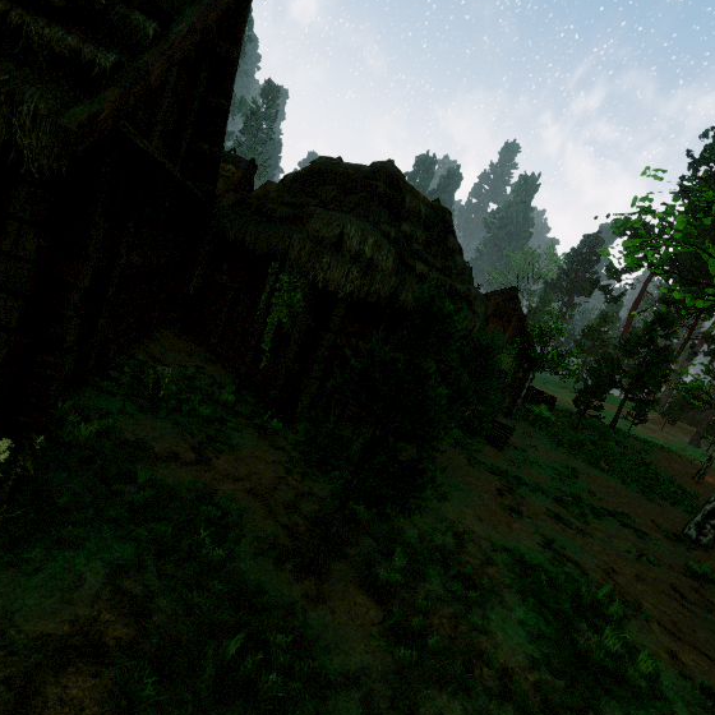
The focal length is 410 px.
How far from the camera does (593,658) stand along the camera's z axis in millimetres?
5085

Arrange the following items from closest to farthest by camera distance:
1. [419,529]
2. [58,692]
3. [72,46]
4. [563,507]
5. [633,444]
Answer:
[58,692], [72,46], [419,529], [563,507], [633,444]

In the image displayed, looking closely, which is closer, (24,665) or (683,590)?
(24,665)

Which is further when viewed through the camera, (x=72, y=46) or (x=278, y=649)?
(x=72, y=46)

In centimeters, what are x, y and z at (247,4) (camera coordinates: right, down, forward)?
(-206, -662, 804)

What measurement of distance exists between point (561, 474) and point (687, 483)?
12.6 m

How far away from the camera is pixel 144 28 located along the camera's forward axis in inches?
196

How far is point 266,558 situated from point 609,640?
470cm

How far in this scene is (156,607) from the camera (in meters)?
3.67

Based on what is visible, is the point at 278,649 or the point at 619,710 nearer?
the point at 278,649

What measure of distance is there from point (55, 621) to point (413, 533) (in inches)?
191

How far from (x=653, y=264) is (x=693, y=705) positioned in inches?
524

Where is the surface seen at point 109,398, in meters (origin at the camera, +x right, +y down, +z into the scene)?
(-3.93, 0.67, 6.58)

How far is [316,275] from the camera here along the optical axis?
28.4ft

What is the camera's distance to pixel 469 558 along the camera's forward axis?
21.7ft

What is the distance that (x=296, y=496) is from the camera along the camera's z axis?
250 inches

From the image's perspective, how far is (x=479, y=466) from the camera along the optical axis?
12.1 meters

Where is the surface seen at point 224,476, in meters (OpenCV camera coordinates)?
(-1.98, 1.78, 6.06)

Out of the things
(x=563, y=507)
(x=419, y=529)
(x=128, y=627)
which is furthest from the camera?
(x=563, y=507)

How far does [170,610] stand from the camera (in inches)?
145

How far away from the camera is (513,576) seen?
6.62m

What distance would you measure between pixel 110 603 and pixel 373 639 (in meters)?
2.58

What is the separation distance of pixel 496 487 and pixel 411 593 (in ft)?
21.8
